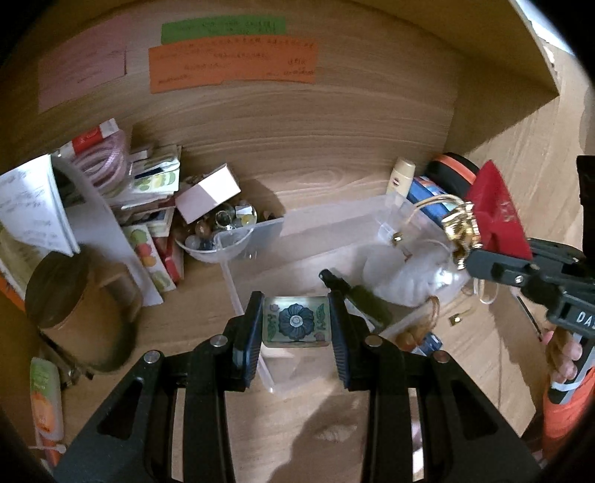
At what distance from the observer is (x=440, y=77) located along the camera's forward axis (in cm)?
27.6

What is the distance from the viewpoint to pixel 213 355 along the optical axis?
69 mm

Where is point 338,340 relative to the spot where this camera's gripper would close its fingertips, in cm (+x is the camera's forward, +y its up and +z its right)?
(-4.4, -0.6, 1.7)

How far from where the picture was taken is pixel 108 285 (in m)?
0.161

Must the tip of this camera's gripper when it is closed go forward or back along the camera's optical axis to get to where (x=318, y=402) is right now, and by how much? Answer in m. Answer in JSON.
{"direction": "forward", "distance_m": 0.044}

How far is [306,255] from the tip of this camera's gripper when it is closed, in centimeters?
17.9

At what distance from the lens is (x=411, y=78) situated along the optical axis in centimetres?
27.2

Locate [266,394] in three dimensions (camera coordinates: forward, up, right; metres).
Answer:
(0.178, -0.143, -0.028)

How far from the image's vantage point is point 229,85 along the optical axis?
0.217 metres

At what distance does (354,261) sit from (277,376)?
7.32 inches

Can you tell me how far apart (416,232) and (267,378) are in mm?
267

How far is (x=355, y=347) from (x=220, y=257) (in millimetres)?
159

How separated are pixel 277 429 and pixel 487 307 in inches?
13.14

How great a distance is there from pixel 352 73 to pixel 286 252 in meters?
0.268

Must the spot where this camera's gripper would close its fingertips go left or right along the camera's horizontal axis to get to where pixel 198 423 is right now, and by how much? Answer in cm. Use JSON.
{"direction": "left", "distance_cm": 2.5}

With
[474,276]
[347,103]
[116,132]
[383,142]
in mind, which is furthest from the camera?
[383,142]

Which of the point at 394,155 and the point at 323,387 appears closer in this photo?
the point at 323,387

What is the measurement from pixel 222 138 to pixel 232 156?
30 mm

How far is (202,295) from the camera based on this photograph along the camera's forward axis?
0.832ft

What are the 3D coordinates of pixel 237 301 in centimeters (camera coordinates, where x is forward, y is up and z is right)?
(17.0, -4.7, -4.6)

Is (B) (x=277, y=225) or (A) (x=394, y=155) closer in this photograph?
(B) (x=277, y=225)

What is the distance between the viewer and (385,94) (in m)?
0.285

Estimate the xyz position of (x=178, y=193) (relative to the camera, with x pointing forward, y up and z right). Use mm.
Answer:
(227, 53, -131)

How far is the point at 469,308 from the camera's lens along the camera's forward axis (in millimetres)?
253

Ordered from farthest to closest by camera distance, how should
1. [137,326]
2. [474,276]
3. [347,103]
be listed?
[347,103] > [137,326] > [474,276]

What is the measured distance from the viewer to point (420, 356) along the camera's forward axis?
0.071m

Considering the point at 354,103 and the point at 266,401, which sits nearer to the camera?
the point at 266,401
